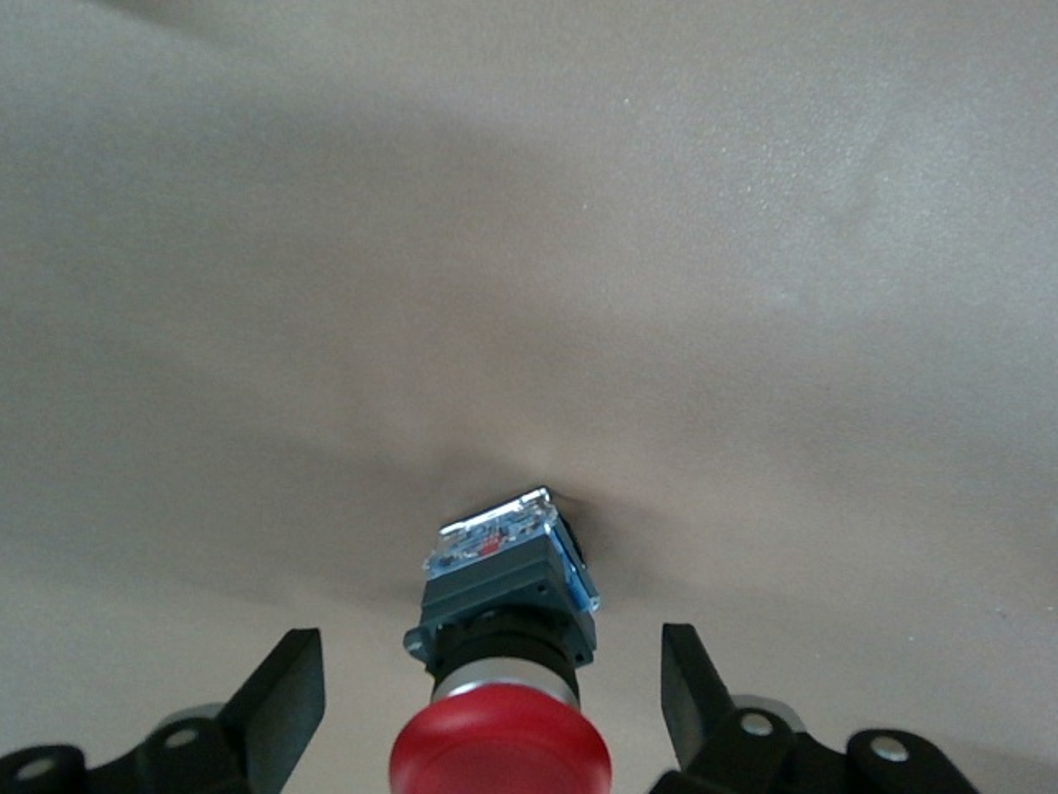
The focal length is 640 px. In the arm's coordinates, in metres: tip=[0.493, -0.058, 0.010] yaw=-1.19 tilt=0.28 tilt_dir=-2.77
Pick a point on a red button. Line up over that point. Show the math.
Red button: pixel (501, 755)
Where the gripper would land: (498, 589)
Error right in the image ≈ 0.005 m
Error up in the image ≈ 0.025 m, after correcting for the viewing angle (in raw pixels, the point is below the landing spot)
Image right, in the arm's axes = (cos(yaw), sin(yaw)) = (cos(-1.19), sin(-1.19)) = (0.372, -0.928)
Image up, in the arm's axes = (-sin(yaw), cos(yaw)) = (0.928, 0.372)
Move = error right × image right + error up × image up = 0.005 × (0.372, -0.928) + 0.025 × (0.928, 0.372) = (0.025, 0.005) m
New position = tip + move = (0.493, -0.058) + (0.025, 0.005) = (0.518, -0.053) m
Distance to move = √(0.025² + 0.005²) = 0.025 m
Lined up before moving (within 0.02 m)? 0.025 ≥ 0.02, so no
